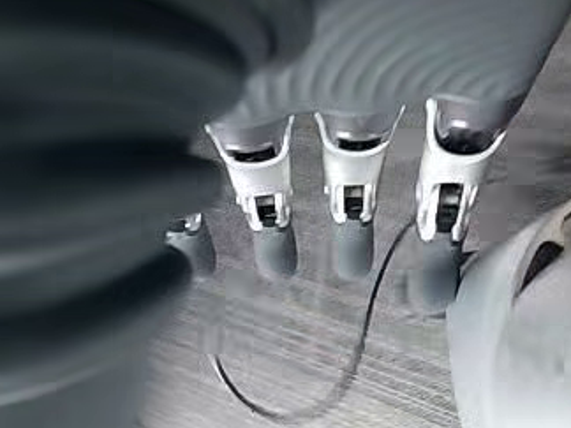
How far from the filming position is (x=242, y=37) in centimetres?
6.2

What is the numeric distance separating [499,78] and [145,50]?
0.092m

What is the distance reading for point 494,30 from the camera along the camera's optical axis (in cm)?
10.6

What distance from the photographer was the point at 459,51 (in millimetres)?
110

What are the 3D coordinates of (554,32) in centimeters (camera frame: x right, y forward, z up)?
(4.7, 10.4, 3.1)

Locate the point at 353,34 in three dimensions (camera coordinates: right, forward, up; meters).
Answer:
(0.011, 0.096, 0.028)

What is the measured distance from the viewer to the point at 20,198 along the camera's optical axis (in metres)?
0.050

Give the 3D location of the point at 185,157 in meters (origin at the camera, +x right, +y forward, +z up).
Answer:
(-0.011, 0.064, 0.006)

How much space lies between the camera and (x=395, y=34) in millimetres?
101

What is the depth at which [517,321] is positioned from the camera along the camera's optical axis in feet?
0.498

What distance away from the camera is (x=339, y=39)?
94 millimetres

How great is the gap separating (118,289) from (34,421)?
17mm

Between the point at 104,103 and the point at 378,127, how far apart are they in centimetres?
13.2

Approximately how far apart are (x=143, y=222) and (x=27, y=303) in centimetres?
1.4

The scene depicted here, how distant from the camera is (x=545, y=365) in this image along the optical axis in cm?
12.9

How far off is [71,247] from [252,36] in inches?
1.13

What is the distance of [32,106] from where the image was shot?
49mm
